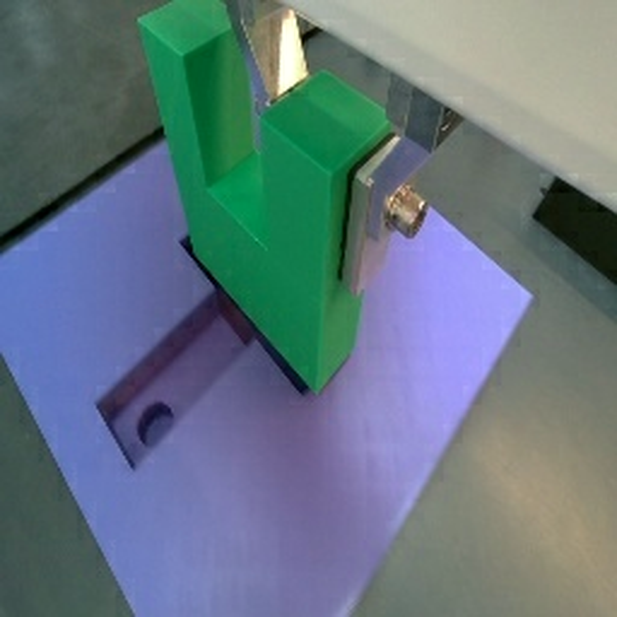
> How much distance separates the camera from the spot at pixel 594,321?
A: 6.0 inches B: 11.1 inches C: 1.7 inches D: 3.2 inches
B
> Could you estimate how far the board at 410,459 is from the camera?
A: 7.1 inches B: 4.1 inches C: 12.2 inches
A
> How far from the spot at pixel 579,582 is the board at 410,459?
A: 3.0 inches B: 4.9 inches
B
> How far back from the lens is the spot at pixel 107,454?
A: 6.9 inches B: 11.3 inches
A
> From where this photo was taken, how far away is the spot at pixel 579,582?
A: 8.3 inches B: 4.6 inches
A
